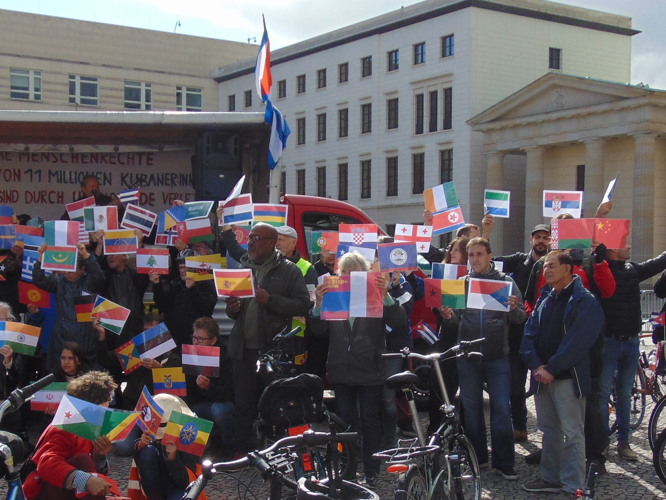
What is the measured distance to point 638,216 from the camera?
162 feet

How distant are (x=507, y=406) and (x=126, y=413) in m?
3.57

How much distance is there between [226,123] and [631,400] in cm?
542

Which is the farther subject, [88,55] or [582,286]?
[88,55]

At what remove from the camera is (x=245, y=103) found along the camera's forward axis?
67928 millimetres

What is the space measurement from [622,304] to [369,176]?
194 feet

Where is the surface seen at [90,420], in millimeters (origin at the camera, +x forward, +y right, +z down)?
(4637, -1469, 1029)

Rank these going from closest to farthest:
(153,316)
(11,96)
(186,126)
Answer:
1. (153,316)
2. (186,126)
3. (11,96)

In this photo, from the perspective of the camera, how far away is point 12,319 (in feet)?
26.1

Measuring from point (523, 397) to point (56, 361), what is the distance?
4.75 metres

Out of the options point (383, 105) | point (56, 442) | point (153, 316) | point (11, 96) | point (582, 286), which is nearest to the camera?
point (56, 442)

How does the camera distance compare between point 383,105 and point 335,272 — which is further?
point 383,105

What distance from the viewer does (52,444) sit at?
5.11 meters

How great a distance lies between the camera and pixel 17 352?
7475 millimetres

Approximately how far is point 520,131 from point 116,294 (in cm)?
5048

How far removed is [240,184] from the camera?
8.35 metres

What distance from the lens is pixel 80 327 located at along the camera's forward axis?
7738 mm

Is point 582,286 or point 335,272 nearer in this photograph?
point 582,286

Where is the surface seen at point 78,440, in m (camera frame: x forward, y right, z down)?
(5.18, -1.72, 1.29)

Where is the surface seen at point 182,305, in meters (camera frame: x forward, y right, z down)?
(8.33, -1.60, 0.59)

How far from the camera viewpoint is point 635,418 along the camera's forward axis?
9.69m

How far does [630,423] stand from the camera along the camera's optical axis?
875cm

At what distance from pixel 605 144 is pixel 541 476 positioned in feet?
158
